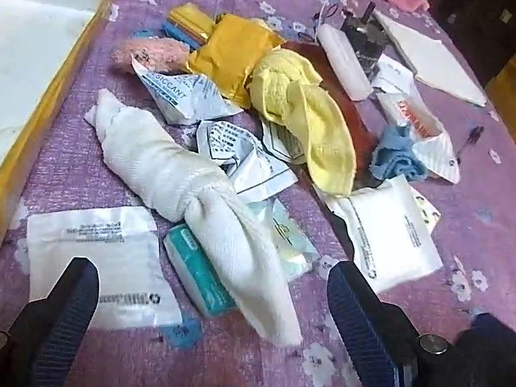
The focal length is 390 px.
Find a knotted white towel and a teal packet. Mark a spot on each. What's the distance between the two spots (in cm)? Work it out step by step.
Knotted white towel: pixel (192, 189), depth: about 20.6 cm
Teal packet: pixel (201, 276), depth: about 19.4 cm
Offset across the image: about 4.5 cm
Depth offset = 20.6 - 19.4 = 1.2 cm
Straight-line distance = sqrt(offset across the image^2 + depth offset^2) = sqrt(4.5^2 + 1.2^2) = 4.7 cm
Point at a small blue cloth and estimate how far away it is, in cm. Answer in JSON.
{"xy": [398, 154], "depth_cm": 27.1}
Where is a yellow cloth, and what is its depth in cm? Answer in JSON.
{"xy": [311, 114], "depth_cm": 25.2}
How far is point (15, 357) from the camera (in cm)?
6.7
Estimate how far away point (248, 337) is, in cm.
19.0
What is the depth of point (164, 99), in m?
0.253
